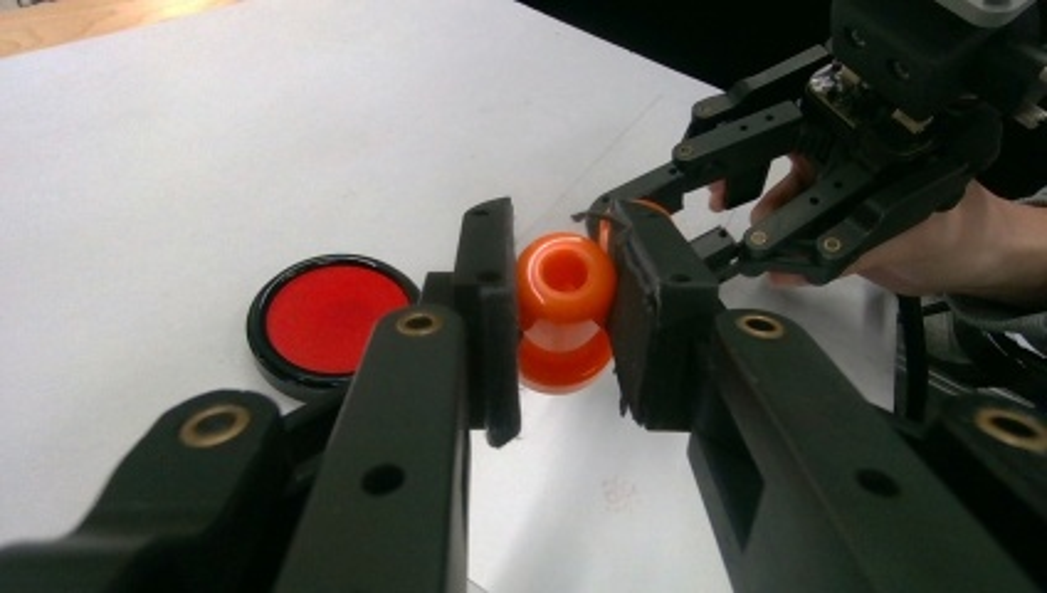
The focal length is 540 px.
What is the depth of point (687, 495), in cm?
20.5
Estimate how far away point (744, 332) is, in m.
0.074
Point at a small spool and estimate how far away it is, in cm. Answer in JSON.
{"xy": [564, 268], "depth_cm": 10.3}
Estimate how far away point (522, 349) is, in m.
0.106
